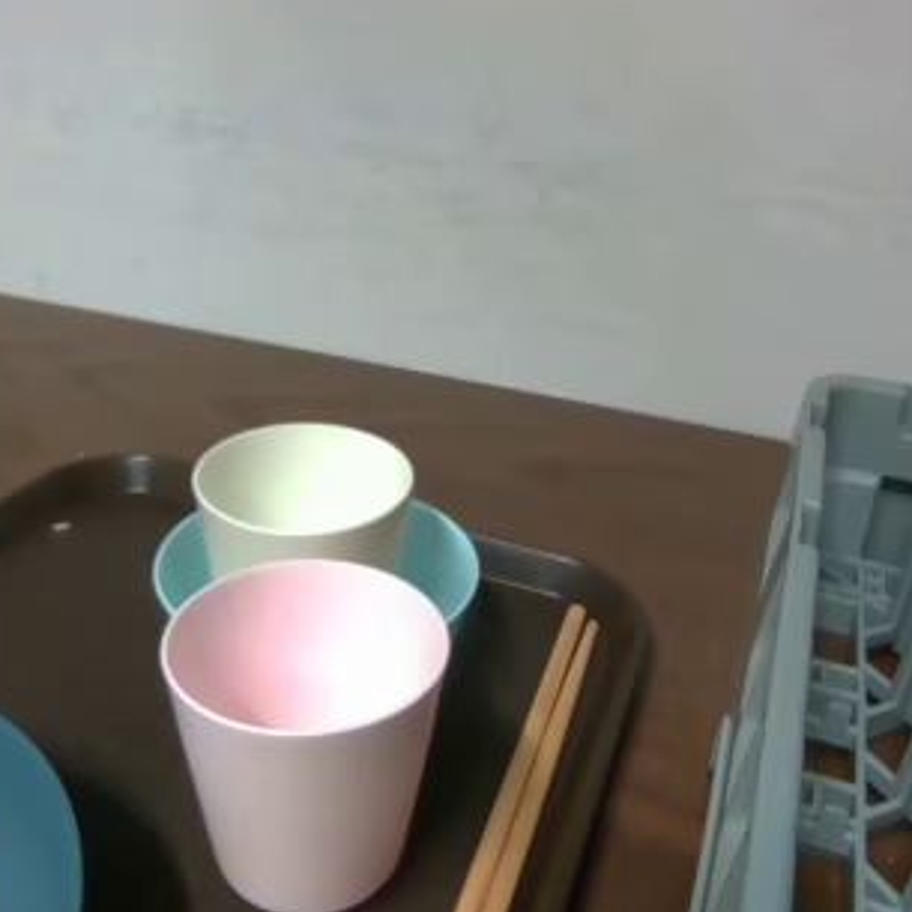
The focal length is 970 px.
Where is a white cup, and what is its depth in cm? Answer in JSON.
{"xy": [306, 482], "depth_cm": 35.9}
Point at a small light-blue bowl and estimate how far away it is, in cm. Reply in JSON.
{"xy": [438, 551], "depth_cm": 37.9}
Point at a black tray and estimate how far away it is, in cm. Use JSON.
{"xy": [13, 614], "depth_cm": 40.1}
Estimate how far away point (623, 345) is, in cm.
61.0
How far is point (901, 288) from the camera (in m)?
0.54
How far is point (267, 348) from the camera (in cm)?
68.4
